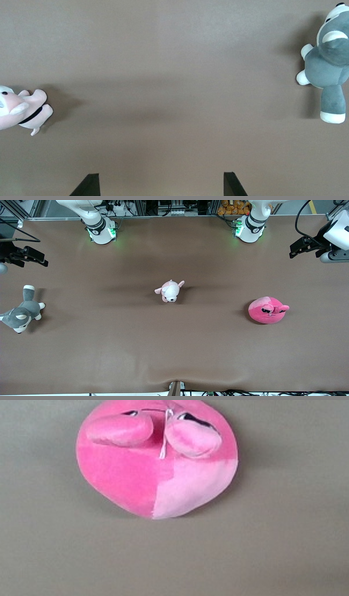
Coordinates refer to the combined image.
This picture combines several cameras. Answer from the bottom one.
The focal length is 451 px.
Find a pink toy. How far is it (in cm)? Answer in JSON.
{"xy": [158, 472], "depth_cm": 46.3}
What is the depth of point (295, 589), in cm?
63.1
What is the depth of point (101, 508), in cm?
61.2
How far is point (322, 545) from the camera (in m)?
0.613
